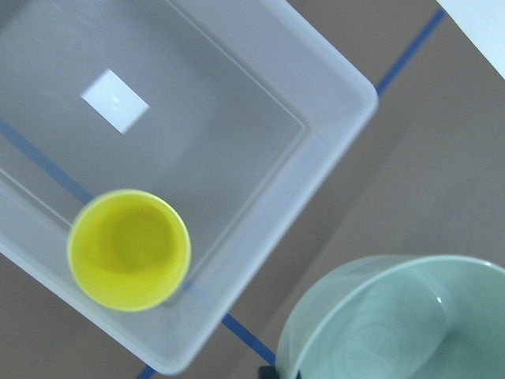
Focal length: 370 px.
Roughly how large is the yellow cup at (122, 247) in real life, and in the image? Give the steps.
Actual span ≈ 8.3 cm
Endpoints: (71, 231), (187, 269)
Apparent span = √((187 - 71)² + (269 - 231)²) = 122 px
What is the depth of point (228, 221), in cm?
34.0
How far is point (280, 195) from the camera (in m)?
0.344
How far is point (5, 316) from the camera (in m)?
0.297
